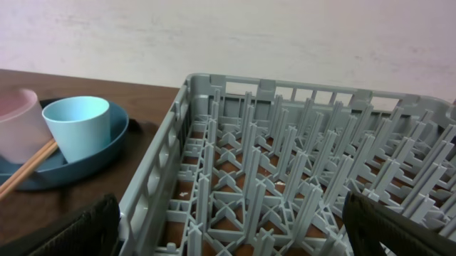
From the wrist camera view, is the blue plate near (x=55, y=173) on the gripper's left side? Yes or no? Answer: Yes
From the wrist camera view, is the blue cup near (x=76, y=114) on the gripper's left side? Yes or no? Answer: Yes
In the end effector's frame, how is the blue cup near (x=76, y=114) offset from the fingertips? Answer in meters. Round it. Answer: 0.22 meters to the left / 0.05 meters down / 0.23 meters forward
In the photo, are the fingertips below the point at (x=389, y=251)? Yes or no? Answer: No
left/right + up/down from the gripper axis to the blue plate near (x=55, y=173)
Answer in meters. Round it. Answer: 0.20 meters to the left / 0.09 meters down
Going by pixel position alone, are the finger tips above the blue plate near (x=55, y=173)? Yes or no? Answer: No
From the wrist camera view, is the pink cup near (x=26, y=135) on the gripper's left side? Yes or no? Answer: Yes
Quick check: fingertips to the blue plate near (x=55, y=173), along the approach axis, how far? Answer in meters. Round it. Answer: Around 0.15 meters
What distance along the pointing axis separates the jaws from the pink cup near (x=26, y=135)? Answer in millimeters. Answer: Around 195 millimeters
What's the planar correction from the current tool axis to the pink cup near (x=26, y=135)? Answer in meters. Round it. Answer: 0.26 meters to the left / 0.06 meters down
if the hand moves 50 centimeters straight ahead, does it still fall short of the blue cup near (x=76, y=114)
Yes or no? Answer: No
